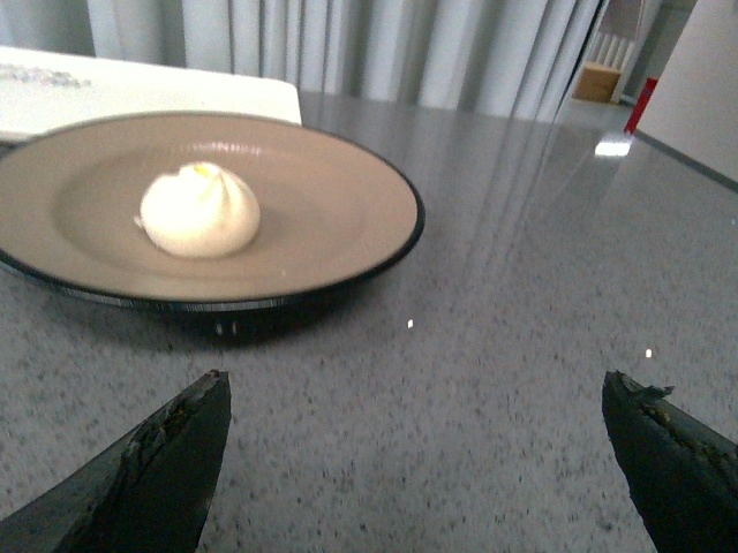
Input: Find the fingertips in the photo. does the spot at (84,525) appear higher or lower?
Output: lower
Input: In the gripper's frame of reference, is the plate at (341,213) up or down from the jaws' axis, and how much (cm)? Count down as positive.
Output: 3.8
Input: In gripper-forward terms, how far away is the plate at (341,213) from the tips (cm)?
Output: 19.5
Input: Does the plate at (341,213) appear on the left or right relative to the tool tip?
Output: left
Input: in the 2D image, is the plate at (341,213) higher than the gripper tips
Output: yes
